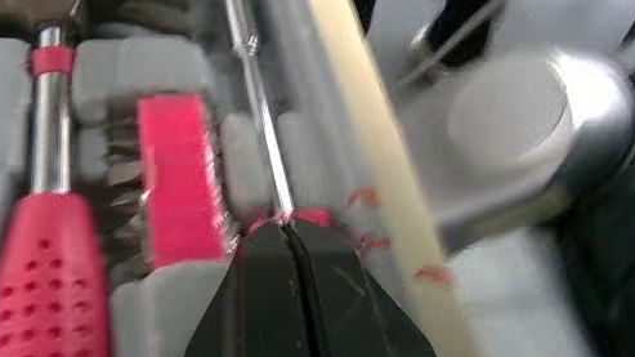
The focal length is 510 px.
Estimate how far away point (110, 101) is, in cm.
12.2
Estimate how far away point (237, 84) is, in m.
0.133
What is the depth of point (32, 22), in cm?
13.1
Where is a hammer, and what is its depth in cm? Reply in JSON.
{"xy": [45, 303], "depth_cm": 9.5}
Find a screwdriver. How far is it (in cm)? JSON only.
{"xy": [256, 96], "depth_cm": 12.9}
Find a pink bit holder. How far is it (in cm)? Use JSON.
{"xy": [179, 179], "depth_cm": 11.2}
